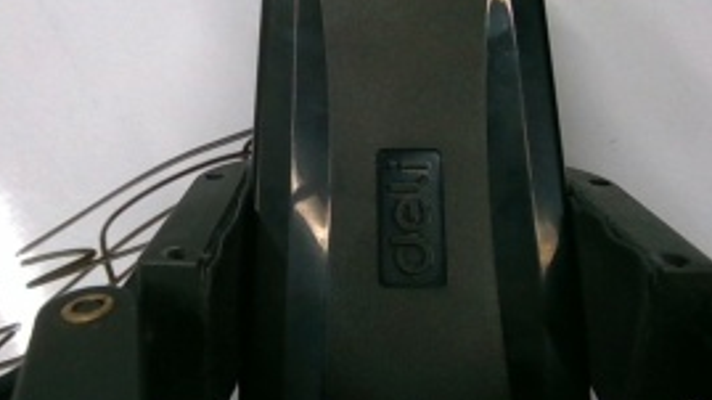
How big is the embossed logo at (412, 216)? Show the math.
Actual span: about 1.9 cm
Opposite edges: (412, 149), (412, 284)
Apparent span = 284 - 149 = 135 px
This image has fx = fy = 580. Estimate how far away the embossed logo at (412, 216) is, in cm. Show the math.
Depth = focal length * actual span / apparent span = 580 * 1.9 / 135 = 8.2 cm
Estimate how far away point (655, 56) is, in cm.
13.5
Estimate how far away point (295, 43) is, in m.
0.087
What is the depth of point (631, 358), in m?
0.068
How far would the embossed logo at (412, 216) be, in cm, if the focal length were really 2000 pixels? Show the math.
Depth = focal length * actual span / apparent span = 2000 * 1.9 / 135 = 28.1 cm
